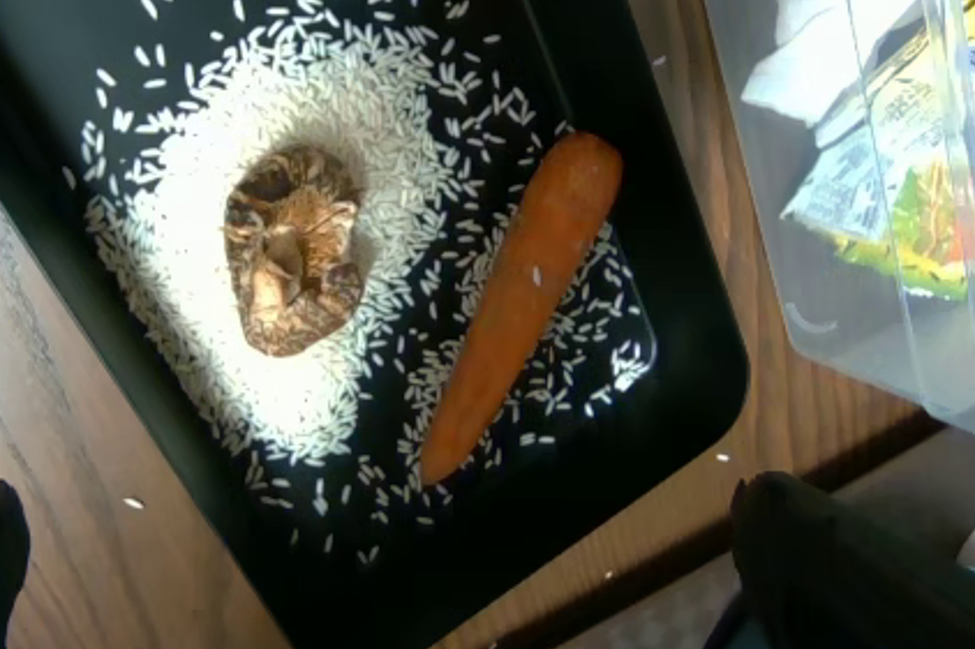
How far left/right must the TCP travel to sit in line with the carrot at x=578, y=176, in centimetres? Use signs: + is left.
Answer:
-6.6
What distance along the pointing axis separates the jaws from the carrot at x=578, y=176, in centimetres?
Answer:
16.5
